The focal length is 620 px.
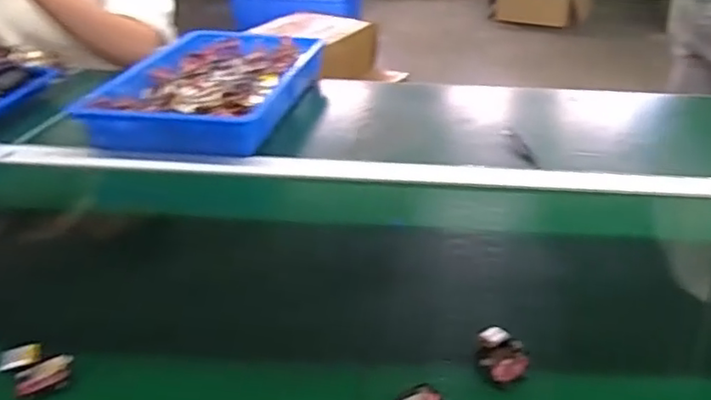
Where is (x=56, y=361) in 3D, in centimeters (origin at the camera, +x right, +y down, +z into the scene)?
(-23.6, 12.9, 60.3)

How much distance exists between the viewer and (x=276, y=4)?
2.616 meters

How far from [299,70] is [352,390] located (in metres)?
0.552

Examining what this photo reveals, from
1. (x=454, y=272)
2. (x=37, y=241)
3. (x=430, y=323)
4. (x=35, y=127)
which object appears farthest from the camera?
(x=37, y=241)

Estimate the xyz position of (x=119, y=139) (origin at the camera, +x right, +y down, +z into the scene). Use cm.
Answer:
(-28.1, -8.0, 85.2)

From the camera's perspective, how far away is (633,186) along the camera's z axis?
806 millimetres

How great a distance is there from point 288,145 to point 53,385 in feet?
1.580

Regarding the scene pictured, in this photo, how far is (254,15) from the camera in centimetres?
263.2

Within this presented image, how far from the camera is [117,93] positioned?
962 mm

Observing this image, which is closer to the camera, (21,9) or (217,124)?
(217,124)

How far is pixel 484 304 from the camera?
0.640 metres

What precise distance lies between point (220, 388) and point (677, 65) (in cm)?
117.7

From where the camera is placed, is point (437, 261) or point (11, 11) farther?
point (11, 11)

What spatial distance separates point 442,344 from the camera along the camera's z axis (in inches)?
23.47

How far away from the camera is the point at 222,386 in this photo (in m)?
0.579

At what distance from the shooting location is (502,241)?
0.738 m

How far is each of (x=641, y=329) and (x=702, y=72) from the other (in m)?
0.844

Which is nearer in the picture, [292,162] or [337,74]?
[292,162]

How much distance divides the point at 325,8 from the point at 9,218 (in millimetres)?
1676

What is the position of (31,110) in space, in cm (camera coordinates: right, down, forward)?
(-45.4, -13.7, 102.0)

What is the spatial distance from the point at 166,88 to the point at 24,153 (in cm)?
19.3

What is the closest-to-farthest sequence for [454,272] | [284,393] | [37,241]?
[284,393], [454,272], [37,241]

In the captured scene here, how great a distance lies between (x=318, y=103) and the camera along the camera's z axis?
107.5 cm
